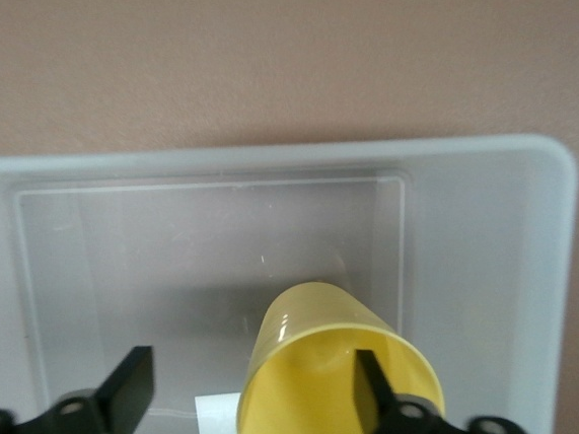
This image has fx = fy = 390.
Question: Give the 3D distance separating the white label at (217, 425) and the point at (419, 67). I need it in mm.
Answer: 232

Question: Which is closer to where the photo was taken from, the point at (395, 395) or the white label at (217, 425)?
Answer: point at (395, 395)

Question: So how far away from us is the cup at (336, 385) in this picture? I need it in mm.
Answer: 211

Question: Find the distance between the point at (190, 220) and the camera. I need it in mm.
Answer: 212

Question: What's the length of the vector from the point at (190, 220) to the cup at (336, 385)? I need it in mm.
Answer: 120

